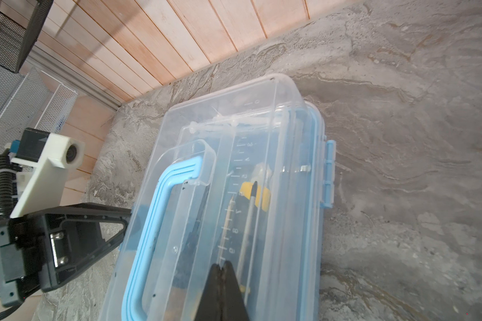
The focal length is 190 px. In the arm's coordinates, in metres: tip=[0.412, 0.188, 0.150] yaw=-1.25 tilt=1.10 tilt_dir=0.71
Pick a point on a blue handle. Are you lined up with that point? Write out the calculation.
Blue handle: at (185, 170)
Spot straight below the gripper: (296, 273)
Gap right in the picture ≈ -0.034 m
Gap up in the picture ≈ 0.066 m
Picture right, in the arm's axes = (cos(yaw), sin(yaw)) = (cos(-1.25), sin(-1.25)) = (0.315, -0.949)
Picture up, in the arm's axes = (-sin(yaw), cos(yaw)) = (0.949, 0.315)
Move = gap right × picture right + gap up × picture up = -0.034 × (0.315, -0.949) + 0.066 × (0.949, 0.315) = (0.052, 0.053) m
Goal = tip + move = (0.412, 0.188) + (0.052, 0.053) = (0.464, 0.241) m
Distance to move = √(0.052² + 0.053²) = 0.074 m
Lined up (within 0.02 m)? 0.074 ≥ 0.02, so no
